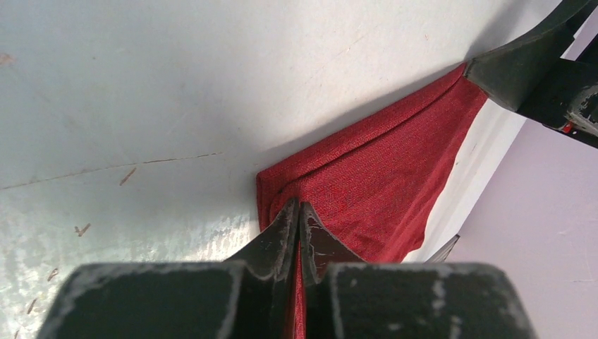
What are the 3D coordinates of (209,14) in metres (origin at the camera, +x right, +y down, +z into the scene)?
(-0.024, -0.042, 0.081)

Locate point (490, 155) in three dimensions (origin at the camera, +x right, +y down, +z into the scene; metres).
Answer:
(0.330, -0.027, 0.523)

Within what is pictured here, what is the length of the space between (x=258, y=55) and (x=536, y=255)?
0.820m

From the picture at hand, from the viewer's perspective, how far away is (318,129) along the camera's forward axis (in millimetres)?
140

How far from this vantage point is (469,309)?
0.031 meters

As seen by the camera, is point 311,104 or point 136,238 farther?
point 311,104

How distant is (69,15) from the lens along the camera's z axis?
0.062m

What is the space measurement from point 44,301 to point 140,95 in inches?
2.64

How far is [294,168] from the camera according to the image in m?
0.135

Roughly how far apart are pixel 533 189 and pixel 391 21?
70.3cm

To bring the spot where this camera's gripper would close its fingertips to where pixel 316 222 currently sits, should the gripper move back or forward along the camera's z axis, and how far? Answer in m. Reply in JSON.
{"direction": "back", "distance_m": 0.038}

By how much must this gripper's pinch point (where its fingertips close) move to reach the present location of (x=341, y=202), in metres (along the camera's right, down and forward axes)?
(0.026, 0.001, 0.033)

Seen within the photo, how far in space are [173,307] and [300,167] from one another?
4.23 inches

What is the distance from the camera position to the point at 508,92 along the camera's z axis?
246 millimetres

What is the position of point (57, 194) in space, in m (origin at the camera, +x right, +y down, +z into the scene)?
(-0.062, 0.006, 0.076)

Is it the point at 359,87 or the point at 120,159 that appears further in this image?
the point at 359,87

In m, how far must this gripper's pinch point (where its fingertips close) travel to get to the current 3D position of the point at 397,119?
0.083

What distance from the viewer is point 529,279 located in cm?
68.8

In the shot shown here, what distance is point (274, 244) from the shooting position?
9.0cm

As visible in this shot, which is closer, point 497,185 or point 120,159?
point 120,159

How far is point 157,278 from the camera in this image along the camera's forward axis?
0.033 m

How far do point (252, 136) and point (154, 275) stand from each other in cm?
8.4

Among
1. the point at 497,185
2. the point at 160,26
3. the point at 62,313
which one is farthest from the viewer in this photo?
the point at 497,185

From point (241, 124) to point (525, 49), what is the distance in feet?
0.785

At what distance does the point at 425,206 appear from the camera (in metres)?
0.332

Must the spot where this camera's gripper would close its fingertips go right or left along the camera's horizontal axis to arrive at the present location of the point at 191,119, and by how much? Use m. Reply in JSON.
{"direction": "left", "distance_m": 0.032}

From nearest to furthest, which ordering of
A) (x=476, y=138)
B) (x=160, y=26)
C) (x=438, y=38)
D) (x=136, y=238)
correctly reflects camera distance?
(x=160, y=26)
(x=136, y=238)
(x=438, y=38)
(x=476, y=138)
